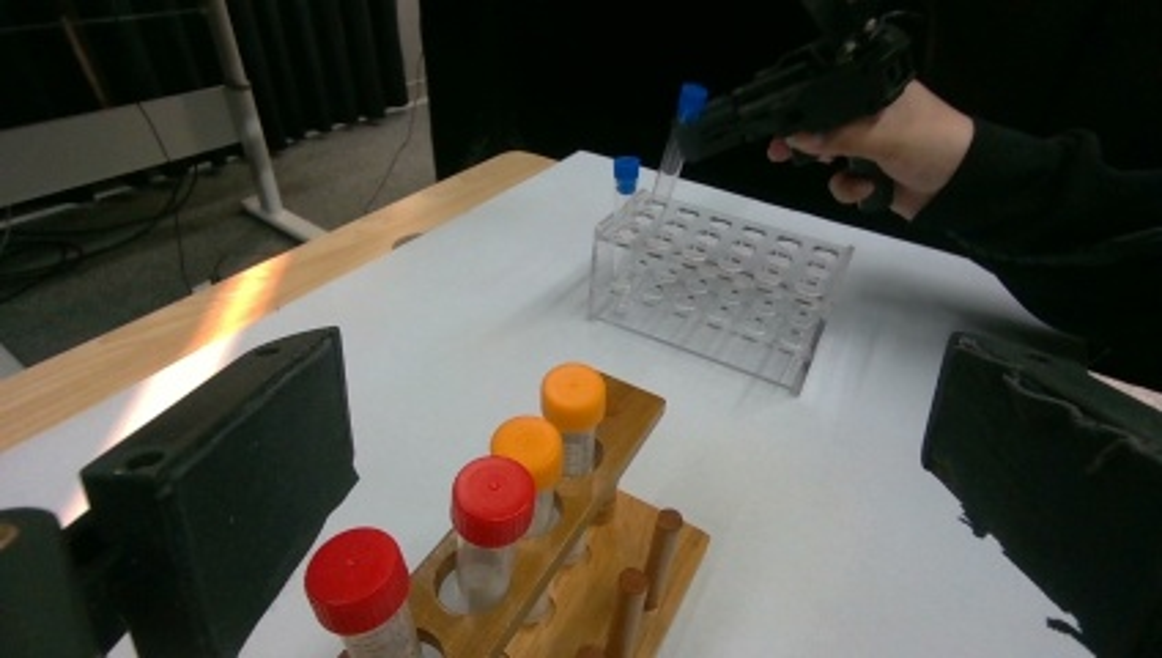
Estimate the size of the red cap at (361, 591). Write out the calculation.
Real size ≈ 2.1 cm
Edge pixels: (339, 536), (375, 625)
Apparent size = sqrt((375 - 339)^2 + (625 - 536)^2) = 96 px
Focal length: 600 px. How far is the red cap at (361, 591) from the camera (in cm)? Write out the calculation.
Depth = focal length * real size / apparent size = 600 * 2.1 / 96 = 13.1 cm
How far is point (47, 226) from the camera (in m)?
1.701
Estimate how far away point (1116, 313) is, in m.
0.380
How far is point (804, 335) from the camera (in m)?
0.353
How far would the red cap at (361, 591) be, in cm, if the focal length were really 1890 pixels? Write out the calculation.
Depth = focal length * real size / apparent size = 1890 * 2.1 / 96 = 41.3 cm
